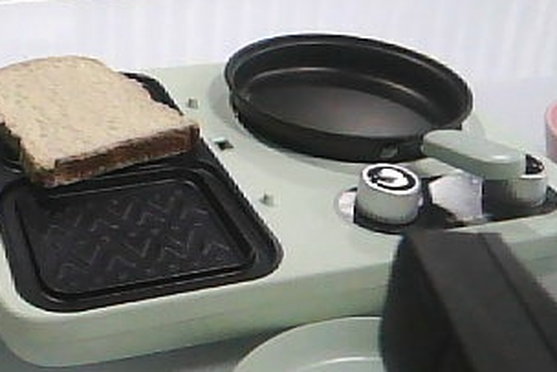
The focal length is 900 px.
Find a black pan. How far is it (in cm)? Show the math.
Position in the image: (338, 98)
Edge pixels: (231, 98), (471, 98)
Size in the image = 471 − 231 = 240 px
Actual size ≈ 16.5 cm
Depth = focal length × actual size ÷ size in the image = 900 × 16.5 ÷ 240 = 61.9 cm
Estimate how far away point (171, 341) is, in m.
0.432
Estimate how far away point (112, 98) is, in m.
0.572
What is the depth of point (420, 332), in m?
0.100
